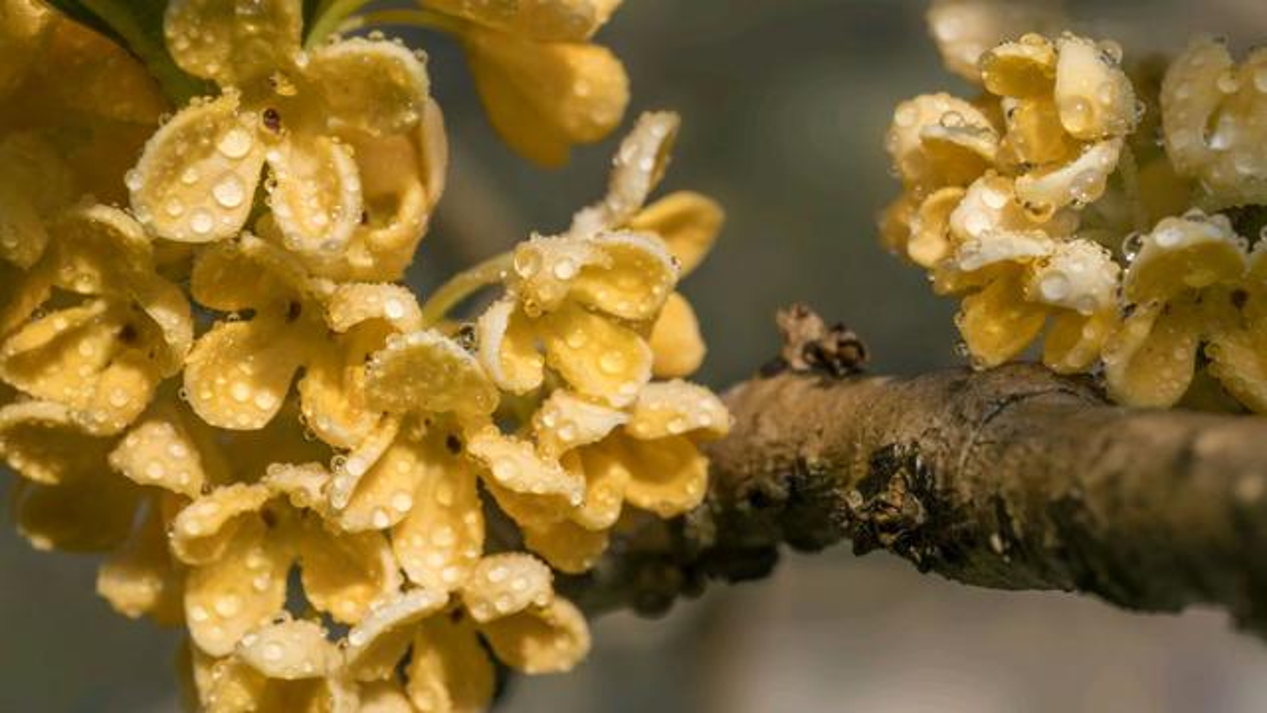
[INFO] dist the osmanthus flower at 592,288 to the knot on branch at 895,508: 1.3 centimeters
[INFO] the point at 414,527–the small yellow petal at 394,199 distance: 1.1 centimeters
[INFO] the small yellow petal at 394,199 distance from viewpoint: 9.0 centimeters
